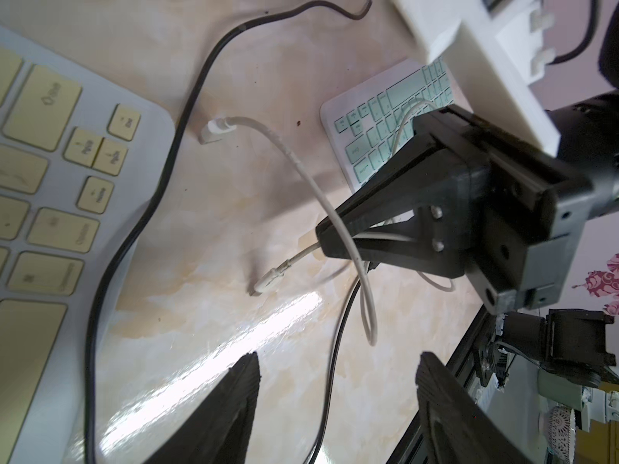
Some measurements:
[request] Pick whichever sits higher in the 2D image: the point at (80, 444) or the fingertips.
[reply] In the 2D image, the fingertips appear higher than the point at (80, 444).
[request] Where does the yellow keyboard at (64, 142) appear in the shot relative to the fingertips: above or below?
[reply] In the shot, the yellow keyboard at (64, 142) is above the fingertips.
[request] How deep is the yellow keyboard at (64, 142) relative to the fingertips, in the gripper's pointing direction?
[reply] 4.8 cm ahead.
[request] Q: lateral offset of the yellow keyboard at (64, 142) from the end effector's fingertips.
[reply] Maybe 11.2 cm to the left.
